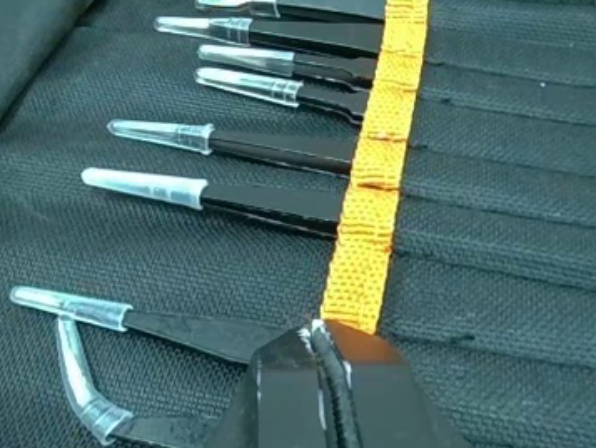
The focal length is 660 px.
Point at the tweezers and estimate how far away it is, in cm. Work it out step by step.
Pixel: (311, 213)
Edges: (119, 193), (340, 215)
Size in the image = √((340 − 119)² + (215 − 193)²) = 222 px
Actual size ≈ 4.3 cm
Depth = focal length × actual size / size in the image = 660 × 4.3 / 222 = 12.8 cm
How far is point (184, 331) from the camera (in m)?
0.112
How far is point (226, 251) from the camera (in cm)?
12.0
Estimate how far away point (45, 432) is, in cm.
10.3
